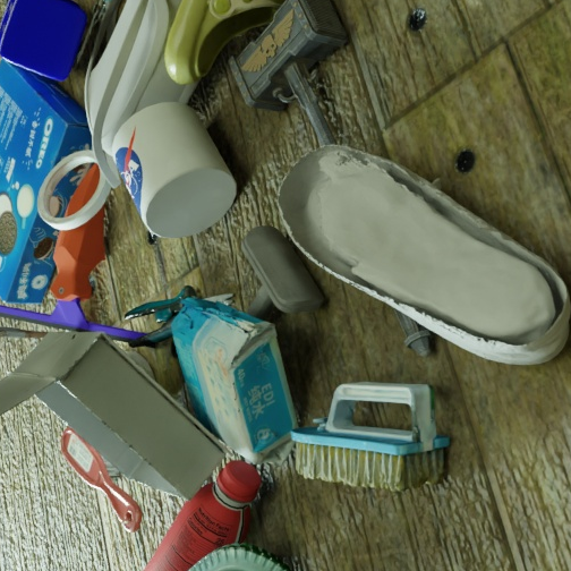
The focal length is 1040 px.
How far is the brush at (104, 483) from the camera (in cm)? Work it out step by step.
Edge pixels: (61, 433), (140, 523)
Physical size across the line of sight: about 12.5 cm
Size in the image = sqrt((140 - 61)^2 + (523 - 433)^2) = 120 px
Depth = focal length * physical size / size in the image = 1040 * 12.5 / 120 = 108.3 cm
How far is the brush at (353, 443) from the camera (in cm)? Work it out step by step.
Edge pixels: (291, 438), (449, 438)
Physical size across the line of sight: about 12.0 cm
Size in the image = 449 - 291 = 158 px
Depth = focal length * physical size / size in the image = 1040 * 12.0 / 158 = 79.0 cm
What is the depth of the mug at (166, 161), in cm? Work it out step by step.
Edge pixels: (142, 109), (204, 230)
Physical size across the line of sight: about 12.9 cm
Size in the image = sqrt((204 - 142)^2 + (230 - 109)^2) = 136 px
Depth = focal length * physical size / size in the image = 1040 * 12.9 / 136 = 98.6 cm
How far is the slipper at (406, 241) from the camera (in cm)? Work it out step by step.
Edge pixels: (284, 176), (567, 340)
Physical size across the line of sight: about 23.0 cm
Size in the image = sqrt((567 - 284)^2 + (340 - 176)^2) = 327 px
Depth = focal length * physical size / size in the image = 1040 * 23.0 / 327 = 73.1 cm
